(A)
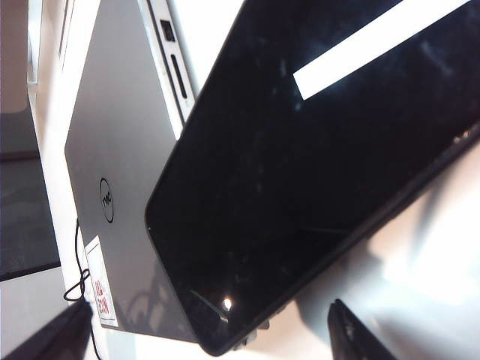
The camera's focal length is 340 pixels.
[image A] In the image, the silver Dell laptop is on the left.
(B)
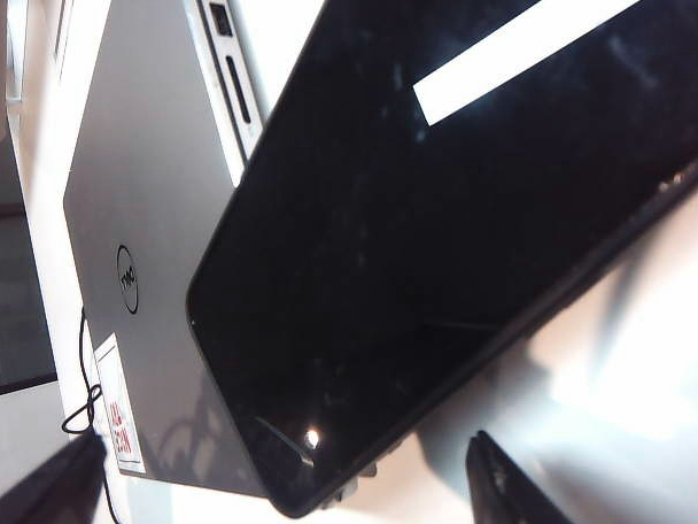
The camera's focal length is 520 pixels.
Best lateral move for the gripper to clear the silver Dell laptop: right.
